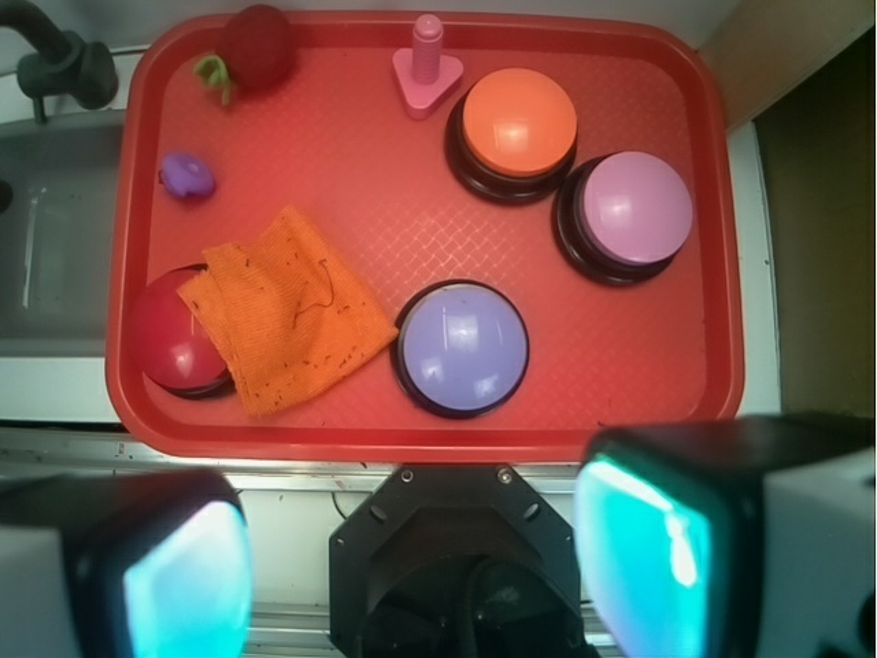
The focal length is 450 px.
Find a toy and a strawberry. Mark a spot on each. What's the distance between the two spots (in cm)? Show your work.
Toy: pixel (187, 173), depth ≈ 27.8 cm
Strawberry: pixel (256, 47), depth ≈ 27.6 cm
Difference in the image plane ≈ 9.2 cm
Depth difference = 27.8 - 27.6 = 0.2 cm
Total distance = √(difference in the image plane² + depth difference²) = √(9.2² + 0.2²) = 9.2 cm
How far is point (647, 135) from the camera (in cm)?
30.4
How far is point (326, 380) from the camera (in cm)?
27.8
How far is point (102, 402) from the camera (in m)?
0.296
